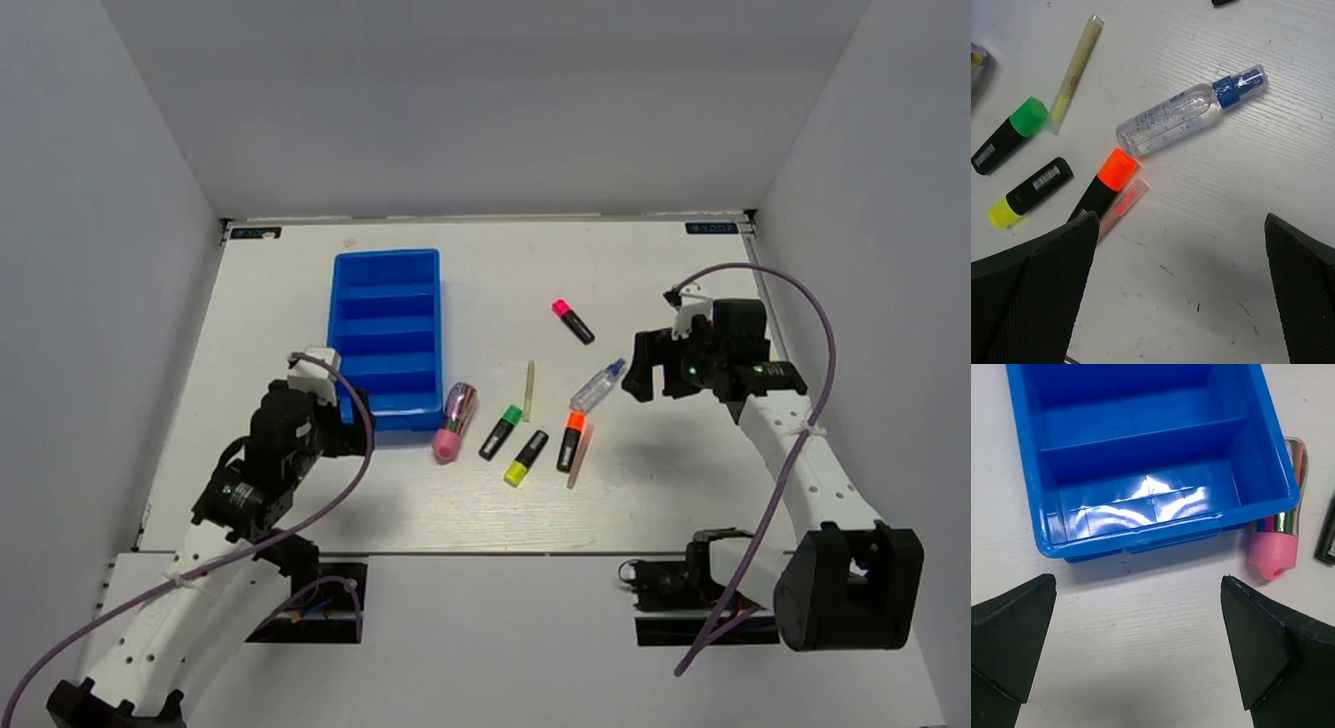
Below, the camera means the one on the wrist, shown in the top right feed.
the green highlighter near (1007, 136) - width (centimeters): 2.6
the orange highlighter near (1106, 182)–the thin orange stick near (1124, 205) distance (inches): 1.1
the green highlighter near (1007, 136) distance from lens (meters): 0.297
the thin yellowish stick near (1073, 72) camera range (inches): 11.1
